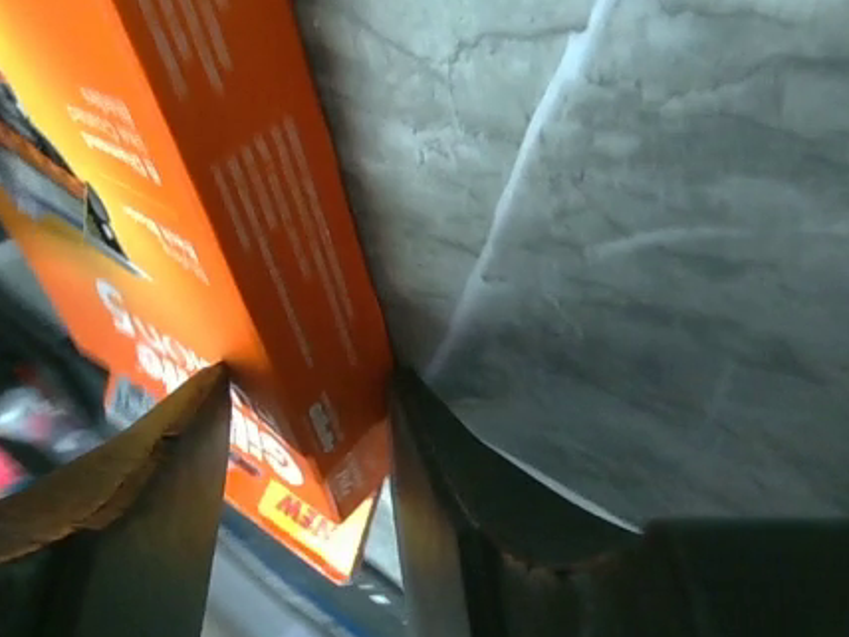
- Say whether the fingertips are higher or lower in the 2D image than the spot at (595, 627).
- higher
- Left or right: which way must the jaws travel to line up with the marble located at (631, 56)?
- right
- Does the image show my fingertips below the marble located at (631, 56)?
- yes
